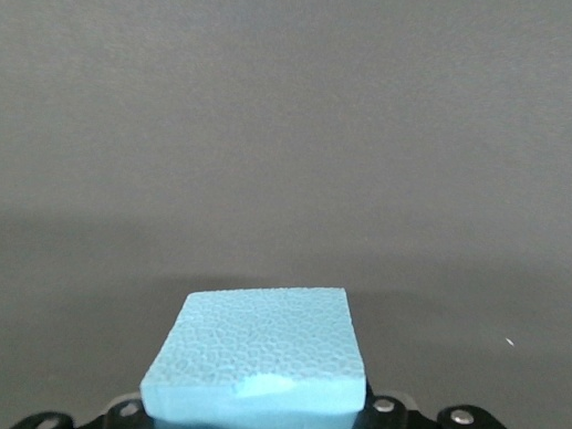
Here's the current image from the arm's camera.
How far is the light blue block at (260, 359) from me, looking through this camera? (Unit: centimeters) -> 11.6
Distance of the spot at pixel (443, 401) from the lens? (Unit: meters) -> 0.232
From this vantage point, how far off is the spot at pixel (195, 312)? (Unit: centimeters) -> 14.5
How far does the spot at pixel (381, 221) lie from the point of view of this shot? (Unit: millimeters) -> 220
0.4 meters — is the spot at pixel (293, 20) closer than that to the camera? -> Yes.
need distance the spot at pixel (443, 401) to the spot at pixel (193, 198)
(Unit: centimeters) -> 17.6
